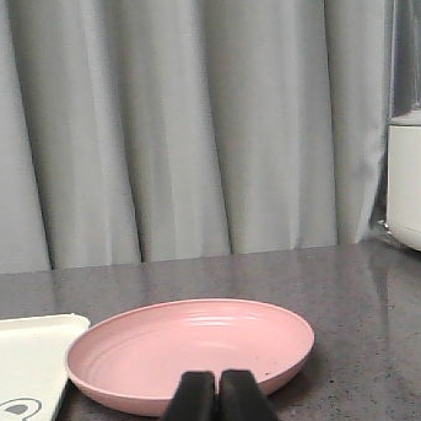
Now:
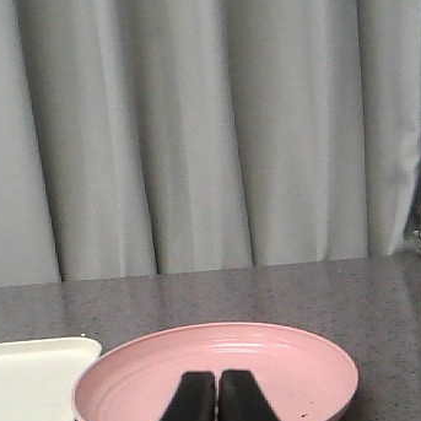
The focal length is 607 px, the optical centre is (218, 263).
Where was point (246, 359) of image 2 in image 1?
[218, 330]
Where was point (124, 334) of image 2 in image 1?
[111, 311]
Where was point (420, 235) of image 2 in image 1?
[384, 224]
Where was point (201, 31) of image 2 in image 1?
[181, 36]
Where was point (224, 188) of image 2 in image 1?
[203, 181]
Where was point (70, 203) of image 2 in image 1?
[59, 196]
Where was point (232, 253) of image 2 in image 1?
[211, 242]
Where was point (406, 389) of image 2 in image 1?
[358, 352]
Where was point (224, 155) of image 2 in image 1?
[202, 150]
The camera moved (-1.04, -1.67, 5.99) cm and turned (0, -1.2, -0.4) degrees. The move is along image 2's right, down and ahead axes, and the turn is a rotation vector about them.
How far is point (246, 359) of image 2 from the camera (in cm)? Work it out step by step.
Match in image 1: (218, 330)
Lens distortion: small
Without the rotation = (218, 330) rotated by (0, 1.2, 0.4) degrees = (230, 330)
Parallax in y = 330 − 359 = -29 px
Pixels from centre = 330 − 263 = 67 px
Depth = (focal length × move down − pixels from centre × move ahead) ÷ parallax = (607 × (-1.67) − 67 × 5.99) ÷ (-29) = (-1013.69 − 401.33) ÷ (-29) = -1415.02 ÷ (-29) = 48.8 cm
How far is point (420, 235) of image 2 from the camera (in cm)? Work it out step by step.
Match in image 1: (384, 224)
Lens distortion: small
Without the rotation = (384, 224) rotated by (0, 1.2, 0.4) degrees = (398, 225)
Parallax in x = 398 − 420 = -22 px
Pixels from centre = 398 − 218 = 180 px
Depth = (focal length × move right − pixels from centre × move ahead) ÷ parallax = (607 × (-1.04) − 180 × 5.99) ÷ (-22) = (-631.28 − 1078.2) ÷ (-22) = -1709.48 ÷ (-22) = 77.7 cm
